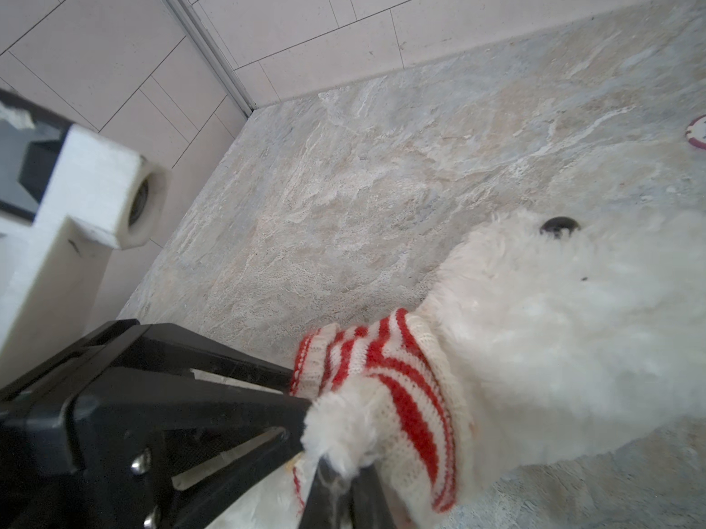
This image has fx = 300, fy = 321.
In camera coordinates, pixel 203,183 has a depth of 0.700m.
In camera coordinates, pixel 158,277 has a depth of 0.520m.
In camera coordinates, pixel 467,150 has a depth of 0.372m.
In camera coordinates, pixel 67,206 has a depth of 0.086m.
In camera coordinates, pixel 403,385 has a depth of 0.106m.
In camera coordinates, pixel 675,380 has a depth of 0.116m.
